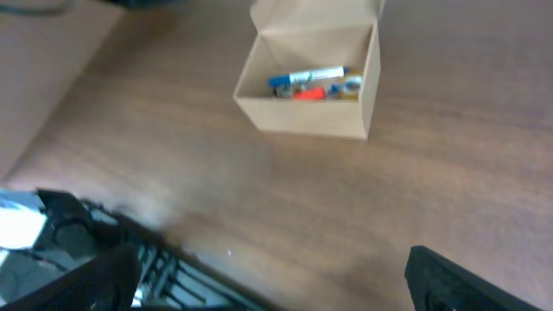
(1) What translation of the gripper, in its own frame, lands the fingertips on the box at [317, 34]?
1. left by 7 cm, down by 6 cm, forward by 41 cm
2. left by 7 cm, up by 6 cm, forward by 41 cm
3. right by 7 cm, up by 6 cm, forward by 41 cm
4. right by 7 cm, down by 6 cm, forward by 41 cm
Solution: 3
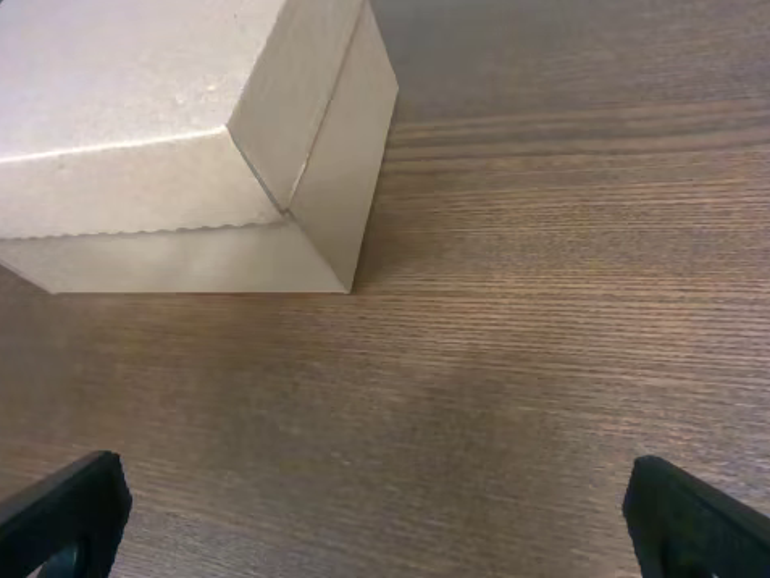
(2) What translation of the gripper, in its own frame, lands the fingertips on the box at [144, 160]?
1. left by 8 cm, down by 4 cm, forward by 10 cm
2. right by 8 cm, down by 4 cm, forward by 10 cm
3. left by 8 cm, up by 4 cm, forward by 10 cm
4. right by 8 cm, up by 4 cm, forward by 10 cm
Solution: 3
